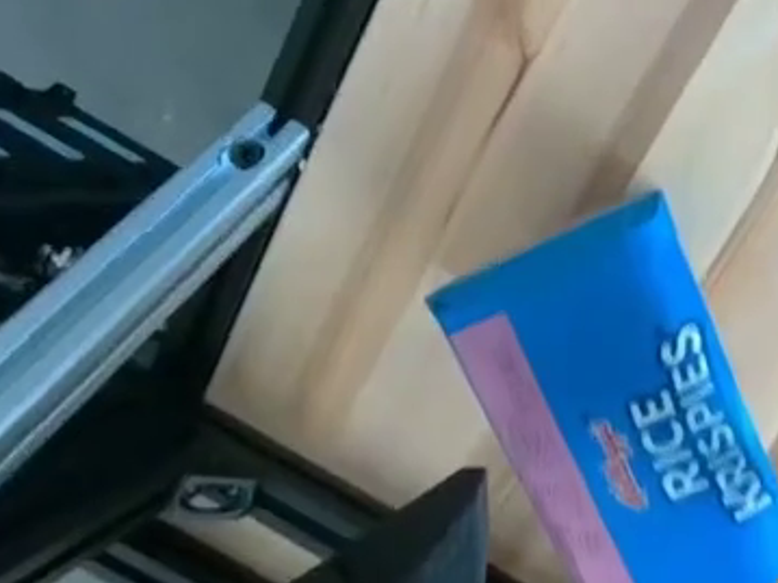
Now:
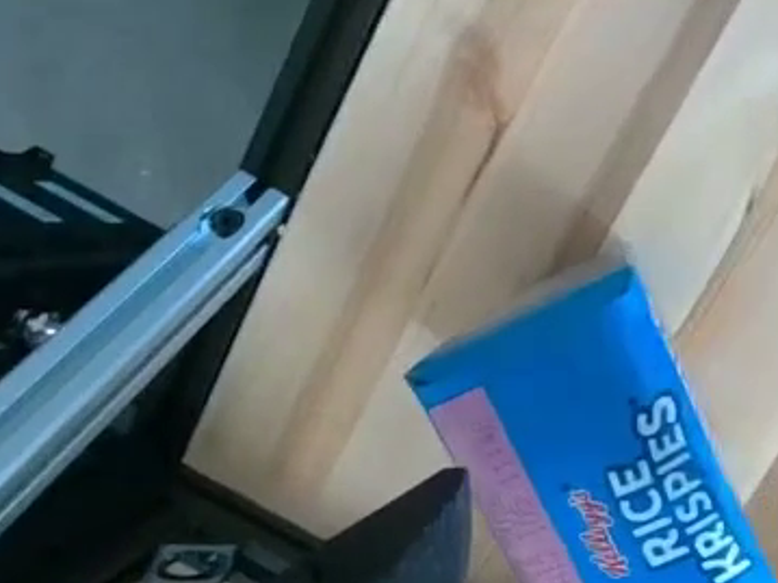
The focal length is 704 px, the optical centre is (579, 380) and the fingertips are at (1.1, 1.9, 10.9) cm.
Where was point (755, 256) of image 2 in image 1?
out of view
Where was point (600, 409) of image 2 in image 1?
[623, 339]
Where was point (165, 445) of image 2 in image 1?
[188, 378]
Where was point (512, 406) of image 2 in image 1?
[534, 333]
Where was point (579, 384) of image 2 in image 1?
[603, 311]
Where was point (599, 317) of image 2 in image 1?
[625, 243]
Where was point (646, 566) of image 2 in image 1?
[666, 499]
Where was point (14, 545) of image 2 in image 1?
[38, 470]
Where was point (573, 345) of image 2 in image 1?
[597, 272]
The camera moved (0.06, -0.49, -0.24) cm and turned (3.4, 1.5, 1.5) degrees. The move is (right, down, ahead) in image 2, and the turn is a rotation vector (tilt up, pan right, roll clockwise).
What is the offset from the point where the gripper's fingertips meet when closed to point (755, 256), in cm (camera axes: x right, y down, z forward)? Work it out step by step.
Same point in image 1: out of view, so can't triangulate
Depth by eye ≈ 22.8 cm
Right of the camera = (x − centre x) × depth / focal length = (755 − 579) × 22.8 / 704 = 5.7 cm
Down from the camera = (y − centre y) × depth / focal length = (256 − 380) × 22.8 / 704 = -4.0 cm
From the fingertips = (right, down, depth) − fingertips = (5.7, -4.0, 22.8) − (1.1, 1.9, 10.9) = (4.6, -5.9, 11.9) cm
Between the fingers? no
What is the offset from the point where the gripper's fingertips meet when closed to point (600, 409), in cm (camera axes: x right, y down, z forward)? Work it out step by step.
Same point in image 1: (623, 339)
Lens distortion: small
With the camera's turn undone = (623, 339) rotated by (-3.4, -1.5, -1.5) degrees = (604, 380)
Shift in y = 380 − 409 = -29 px
Pixels from centre = 380 − 380 = 0 px
Depth = (focal length × move down − pixels from centre × move ahead) / shift = (704 × (-0.49) − 0 × (-0.24)) / (-29) = (-344.96 − 0) / (-29) = -344.96 / (-29) = 11.9 cm
Right of the camera = (x − centre x) × depth / focal length = (600 − 579) × 11.9 / 704 = 0.4 cm
Down from the camera = (y − centre y) × depth / focal length = (409 − 380) × 11.9 / 704 = 0.5 cm
From the fingertips = (right, down, depth) − fingertips = (0.4, 0.5, 11.9) − (1.1, 1.9, 10.9) = (-0.7, -1.4, 1.0) cm
Between the fingers? maybe
